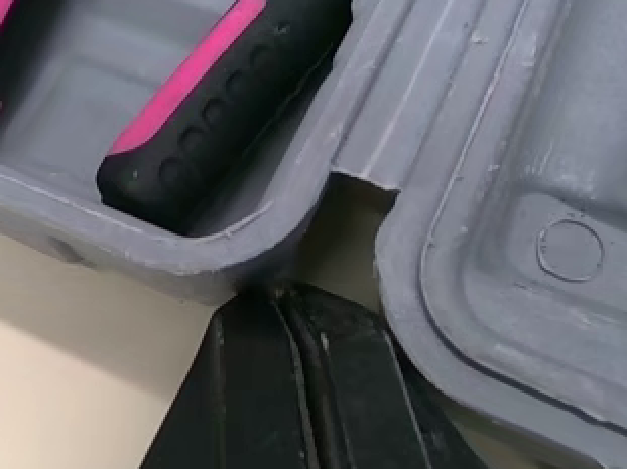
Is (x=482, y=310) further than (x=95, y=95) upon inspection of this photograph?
No

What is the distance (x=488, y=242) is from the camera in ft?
0.276

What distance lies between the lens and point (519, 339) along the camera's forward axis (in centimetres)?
7.7

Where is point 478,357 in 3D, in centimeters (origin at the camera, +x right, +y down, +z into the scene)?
(1.5, 1.1, 7.5)

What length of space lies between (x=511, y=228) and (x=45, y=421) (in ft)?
0.197

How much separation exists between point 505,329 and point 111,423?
0.154 feet

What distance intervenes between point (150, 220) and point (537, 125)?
0.160ft

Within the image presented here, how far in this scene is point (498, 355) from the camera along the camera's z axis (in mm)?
75

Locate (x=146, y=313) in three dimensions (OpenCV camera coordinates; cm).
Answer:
(-2.1, 1.0, 9.9)

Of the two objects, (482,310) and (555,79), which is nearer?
(482,310)

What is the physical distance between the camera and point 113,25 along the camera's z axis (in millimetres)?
109

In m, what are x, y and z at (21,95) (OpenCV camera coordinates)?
(-0.040, -0.019, 0.104)

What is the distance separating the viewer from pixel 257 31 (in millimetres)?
93

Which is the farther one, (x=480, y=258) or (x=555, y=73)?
(x=555, y=73)

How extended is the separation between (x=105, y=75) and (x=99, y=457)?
0.051 m

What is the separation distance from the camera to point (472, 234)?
0.081m

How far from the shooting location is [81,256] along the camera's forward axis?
9.4 cm

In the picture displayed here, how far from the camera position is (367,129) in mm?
88

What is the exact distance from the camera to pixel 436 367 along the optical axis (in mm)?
75

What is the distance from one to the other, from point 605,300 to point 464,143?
0.026 meters
